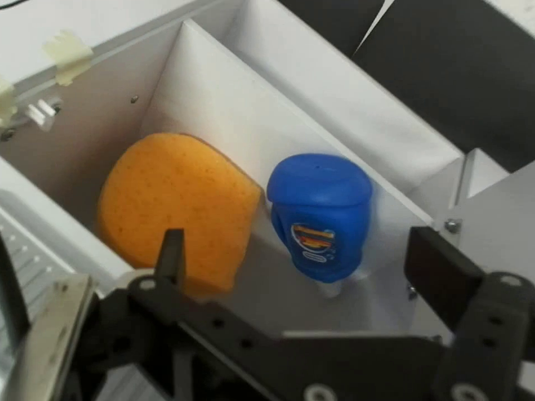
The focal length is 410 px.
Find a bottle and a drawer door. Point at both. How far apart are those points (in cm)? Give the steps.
Bottle: pixel (322, 223), depth ~ 26.2 cm
Drawer door: pixel (531, 217), depth ~ 19.9 cm
Gap in the image plane ~ 8.7 cm
Depth gap = 26.2 - 19.9 = 6.3 cm
Distance = sqrt(gap in the image plane**2 + depth gap**2) = sqrt(8.7**2 + 6.3**2) = 10.7 cm
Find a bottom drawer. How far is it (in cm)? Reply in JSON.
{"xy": [208, 106], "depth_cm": 32.6}
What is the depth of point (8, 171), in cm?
16.4
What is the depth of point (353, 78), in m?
0.368
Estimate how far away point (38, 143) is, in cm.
23.7
